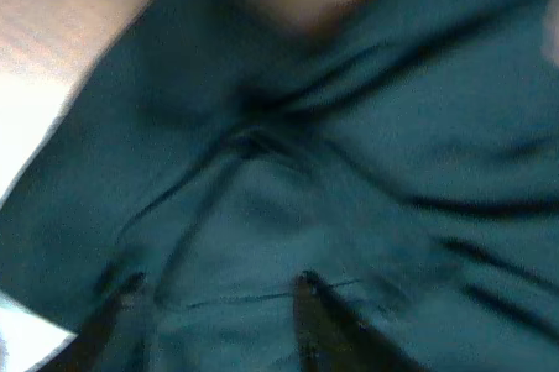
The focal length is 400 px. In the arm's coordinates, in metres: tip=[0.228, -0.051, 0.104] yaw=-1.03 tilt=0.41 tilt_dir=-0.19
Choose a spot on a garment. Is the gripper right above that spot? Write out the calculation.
Garment: at (386, 160)
Spot straight below the gripper: (159, 183)
Error right in the image ≈ 0.132 m
Error up in the image ≈ 0.007 m
Image right, in the arm's axes = (cos(yaw), sin(yaw)) = (cos(-1.03), sin(-1.03)) = (0.515, -0.857)
Image up, in the arm's axes = (-sin(yaw), cos(yaw)) = (0.857, 0.515)
Move = error right × image right + error up × image up = 0.132 × (0.515, -0.857) + 0.007 × (0.857, 0.515) = (0.074, -0.110) m
New position = tip + move = (0.228, -0.051) + (0.074, -0.110) = (0.302, -0.161) m
Length of the move = √(0.074² + (-0.110)²) = 0.133 m
Lined up (within 0.02 m)? 0.133 ≥ 0.02, so no
